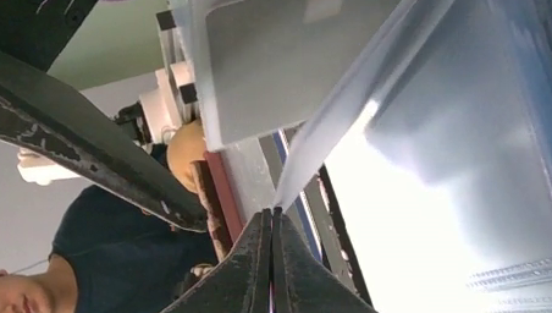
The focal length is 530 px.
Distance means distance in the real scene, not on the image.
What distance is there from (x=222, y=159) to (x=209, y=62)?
0.615 metres

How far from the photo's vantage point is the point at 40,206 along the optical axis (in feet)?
6.190

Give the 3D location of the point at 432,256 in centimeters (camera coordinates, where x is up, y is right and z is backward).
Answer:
(-3.5, 5.5, -18.3)

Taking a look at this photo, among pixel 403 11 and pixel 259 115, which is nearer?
pixel 403 11

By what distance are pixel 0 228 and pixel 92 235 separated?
933 millimetres

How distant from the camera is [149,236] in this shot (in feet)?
3.770

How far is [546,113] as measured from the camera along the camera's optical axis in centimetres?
10.4

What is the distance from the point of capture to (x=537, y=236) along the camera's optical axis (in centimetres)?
11.9

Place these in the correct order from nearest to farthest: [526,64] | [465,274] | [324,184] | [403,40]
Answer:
[526,64]
[403,40]
[465,274]
[324,184]

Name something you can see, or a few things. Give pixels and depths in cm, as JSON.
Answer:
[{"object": "grey card", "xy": [291, 53], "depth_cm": 12.6}]

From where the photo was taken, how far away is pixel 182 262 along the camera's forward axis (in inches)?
45.37

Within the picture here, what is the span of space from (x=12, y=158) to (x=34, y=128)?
6.644 feet

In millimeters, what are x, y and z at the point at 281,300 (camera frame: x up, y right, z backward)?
(-24, 1, -86)

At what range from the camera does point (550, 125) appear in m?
0.104

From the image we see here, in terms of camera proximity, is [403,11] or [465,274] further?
[465,274]

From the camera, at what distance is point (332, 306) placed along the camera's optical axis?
8.2cm

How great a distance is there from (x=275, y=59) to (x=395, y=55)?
0.032 m

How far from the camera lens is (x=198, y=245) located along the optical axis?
3.807 ft
